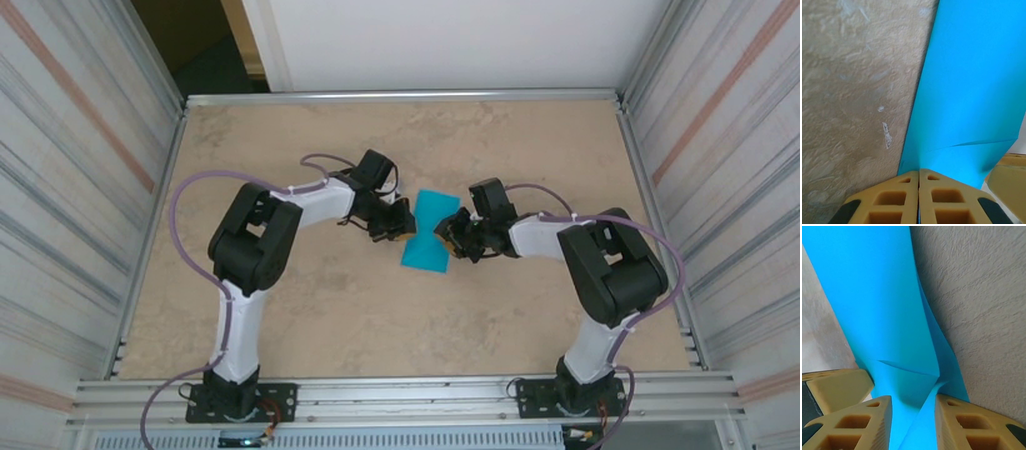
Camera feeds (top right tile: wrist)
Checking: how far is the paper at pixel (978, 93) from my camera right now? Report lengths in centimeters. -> 10.0
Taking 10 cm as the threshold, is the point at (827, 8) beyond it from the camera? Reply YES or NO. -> NO
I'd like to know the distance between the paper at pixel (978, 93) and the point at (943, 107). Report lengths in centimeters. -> 2.7
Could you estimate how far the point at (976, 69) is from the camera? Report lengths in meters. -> 0.092
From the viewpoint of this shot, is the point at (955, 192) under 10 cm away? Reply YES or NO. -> YES
